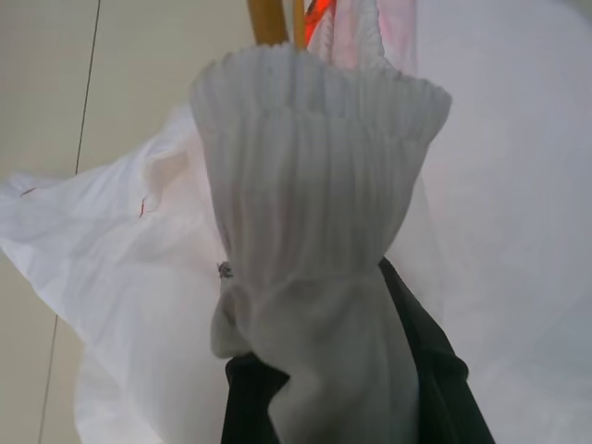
### Estimate depth: the spot at pixel (571, 375). Give it in millimetres. Just the number.
226

### The spot at pixel (510, 262) closer than 500 millimeters to the lens? Yes or no?
Yes.

### distance from camera to the spot at pixel (220, 206)? Give it in millimetres. Just the number.
64

### Note to self: check how much farther the spot at pixel (510, 245) is from the camera than the spot at pixel (423, 351). Give it in millimetres. Just the number.
190

